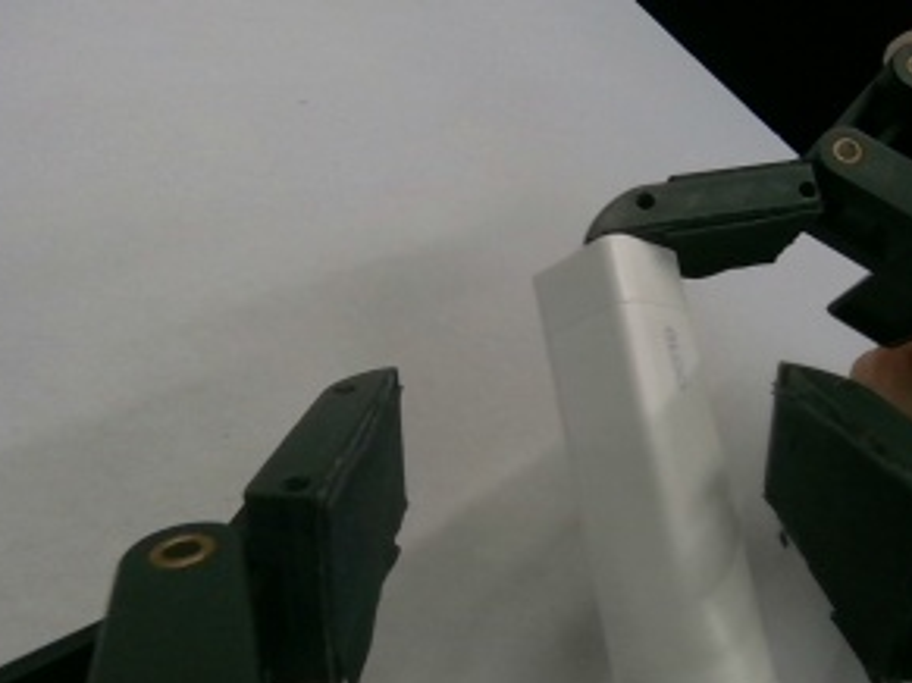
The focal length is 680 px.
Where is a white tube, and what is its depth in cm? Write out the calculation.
Position in the image: (659, 471)
Edges: (585, 520), (719, 488)
Span in pixels = √((719 - 585)² + (520 - 488)²) = 138 px
Physical span ≈ 2.1 cm
Depth = focal length × physical span / span in pixels = 680 × 2.1 / 138 = 10.3 cm
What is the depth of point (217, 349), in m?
0.167
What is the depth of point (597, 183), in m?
0.305
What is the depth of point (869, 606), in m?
0.078
